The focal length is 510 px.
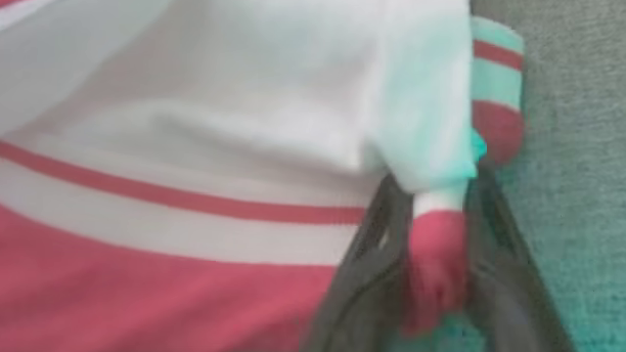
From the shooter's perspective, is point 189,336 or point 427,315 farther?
point 189,336

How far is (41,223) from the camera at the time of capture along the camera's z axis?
4.79 inches

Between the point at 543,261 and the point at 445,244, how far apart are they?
0.022 meters

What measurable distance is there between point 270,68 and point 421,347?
60 millimetres

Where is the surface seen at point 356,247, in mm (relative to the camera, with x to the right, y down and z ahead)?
(7, 11, 83)

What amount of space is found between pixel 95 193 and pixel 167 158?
18mm

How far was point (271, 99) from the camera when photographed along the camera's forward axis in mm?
103

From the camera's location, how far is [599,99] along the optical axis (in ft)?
0.300

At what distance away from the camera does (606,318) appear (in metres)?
0.078

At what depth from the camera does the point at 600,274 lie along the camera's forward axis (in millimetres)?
80

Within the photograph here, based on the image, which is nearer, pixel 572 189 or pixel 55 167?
pixel 572 189

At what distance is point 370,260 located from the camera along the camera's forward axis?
80 millimetres

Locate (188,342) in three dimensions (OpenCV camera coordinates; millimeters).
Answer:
(-23, 31, 105)

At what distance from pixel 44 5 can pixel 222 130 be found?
0.041 meters

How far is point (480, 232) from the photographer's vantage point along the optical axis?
0.078 meters

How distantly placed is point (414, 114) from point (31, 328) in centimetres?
9.0

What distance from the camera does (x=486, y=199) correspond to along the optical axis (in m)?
0.083

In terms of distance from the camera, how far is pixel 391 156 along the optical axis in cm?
8.6

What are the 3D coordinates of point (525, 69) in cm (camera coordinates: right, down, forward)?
(4.5, -2.3, 10.2)

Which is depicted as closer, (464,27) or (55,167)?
(464,27)

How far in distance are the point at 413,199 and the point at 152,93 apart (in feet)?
0.193
